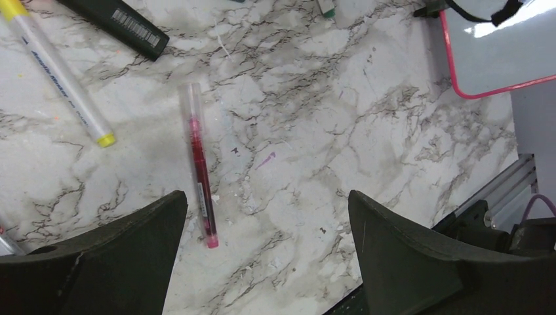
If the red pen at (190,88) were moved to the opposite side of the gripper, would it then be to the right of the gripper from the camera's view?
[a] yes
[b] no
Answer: a
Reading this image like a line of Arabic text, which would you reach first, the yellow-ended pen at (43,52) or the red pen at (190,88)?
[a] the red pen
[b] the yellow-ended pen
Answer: a
